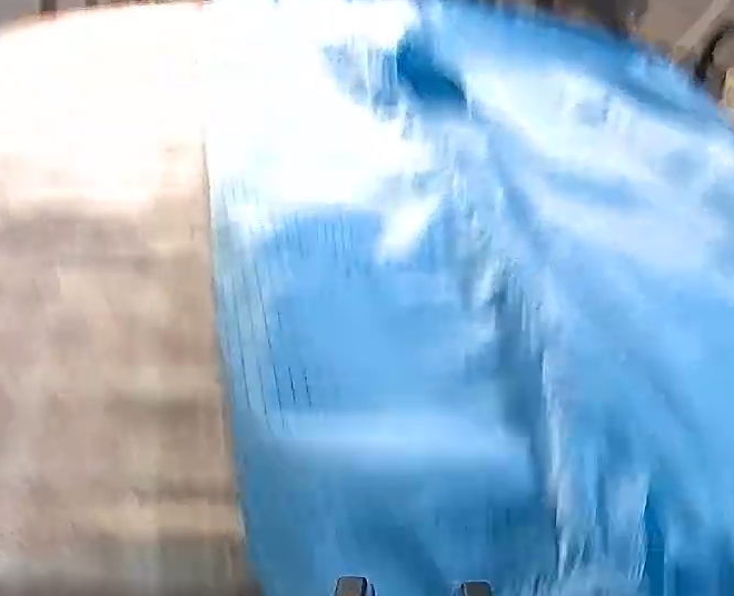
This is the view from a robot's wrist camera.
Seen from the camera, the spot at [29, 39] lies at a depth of 24.8 in.
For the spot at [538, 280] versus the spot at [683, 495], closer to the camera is the spot at [683, 495].
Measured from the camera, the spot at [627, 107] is 22.8 in away.
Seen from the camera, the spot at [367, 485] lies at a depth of 8.8 in.
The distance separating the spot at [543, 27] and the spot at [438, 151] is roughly 15.4 in.
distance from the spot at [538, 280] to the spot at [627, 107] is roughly 13.1 in
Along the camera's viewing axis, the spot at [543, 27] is 28.2 in out.
